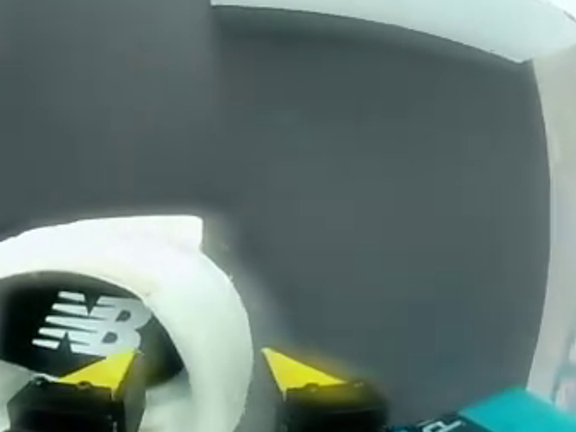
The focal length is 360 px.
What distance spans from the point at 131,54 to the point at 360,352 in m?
0.234

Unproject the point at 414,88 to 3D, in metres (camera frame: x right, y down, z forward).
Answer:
(0.092, -0.087, 0.234)

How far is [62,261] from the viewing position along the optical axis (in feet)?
0.332

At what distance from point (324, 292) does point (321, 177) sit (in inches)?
2.69

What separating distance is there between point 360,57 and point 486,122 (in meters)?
0.123

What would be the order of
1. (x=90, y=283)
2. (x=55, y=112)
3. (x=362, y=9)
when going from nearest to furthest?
(x=90, y=283) → (x=55, y=112) → (x=362, y=9)

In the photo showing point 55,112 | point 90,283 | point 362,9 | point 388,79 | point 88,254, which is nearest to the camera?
point 88,254

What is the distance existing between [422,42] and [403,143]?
8.4 centimetres

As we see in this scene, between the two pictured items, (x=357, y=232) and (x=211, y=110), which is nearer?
(x=211, y=110)

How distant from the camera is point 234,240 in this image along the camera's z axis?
7.82 inches

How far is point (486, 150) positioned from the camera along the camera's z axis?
25.8cm

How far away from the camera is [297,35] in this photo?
0.207 metres

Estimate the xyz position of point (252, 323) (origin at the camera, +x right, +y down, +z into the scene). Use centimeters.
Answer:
(-1.9, 6.2, 20.4)

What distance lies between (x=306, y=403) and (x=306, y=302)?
0.432 ft

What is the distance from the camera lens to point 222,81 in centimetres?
19.4

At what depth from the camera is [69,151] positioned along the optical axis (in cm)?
16.9

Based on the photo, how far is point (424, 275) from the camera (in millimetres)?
240

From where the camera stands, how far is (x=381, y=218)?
0.745 ft

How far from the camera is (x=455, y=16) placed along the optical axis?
20.6 centimetres

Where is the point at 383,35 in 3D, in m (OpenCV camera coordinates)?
(0.072, -0.124, 0.226)

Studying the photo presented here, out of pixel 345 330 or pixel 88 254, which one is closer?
pixel 88 254

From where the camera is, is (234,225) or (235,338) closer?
(235,338)

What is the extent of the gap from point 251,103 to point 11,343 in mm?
183
